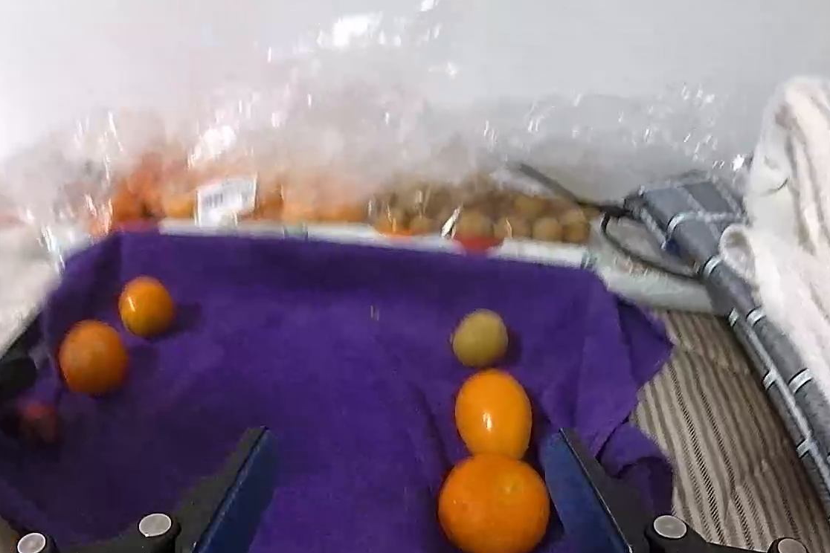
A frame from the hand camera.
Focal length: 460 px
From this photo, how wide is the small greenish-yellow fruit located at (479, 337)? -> 2.7 cm
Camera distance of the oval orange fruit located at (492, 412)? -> 17.2 cm
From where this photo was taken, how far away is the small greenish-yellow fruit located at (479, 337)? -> 21.4 cm
